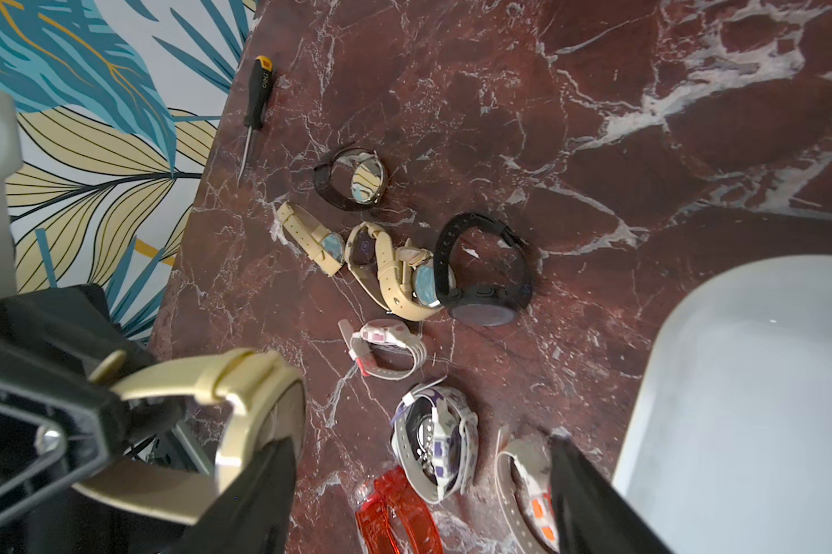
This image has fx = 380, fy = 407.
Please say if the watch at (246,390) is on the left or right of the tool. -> Left
